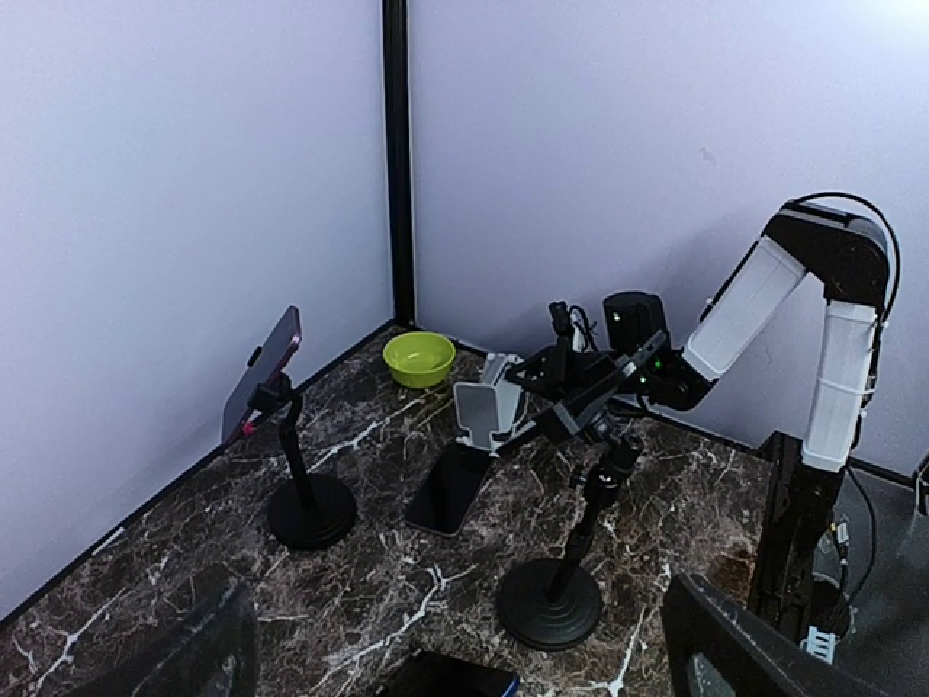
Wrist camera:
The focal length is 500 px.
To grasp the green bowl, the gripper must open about 11.0 cm.
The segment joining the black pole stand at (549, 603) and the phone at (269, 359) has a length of 37.3 cm.
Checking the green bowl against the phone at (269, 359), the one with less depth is the phone.
